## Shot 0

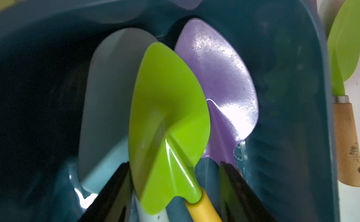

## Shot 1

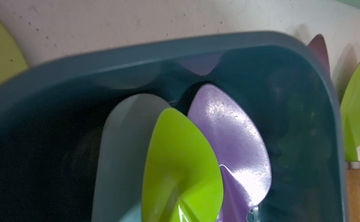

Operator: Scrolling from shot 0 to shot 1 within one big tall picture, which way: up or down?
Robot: Up
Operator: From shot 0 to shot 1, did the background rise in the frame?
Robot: No
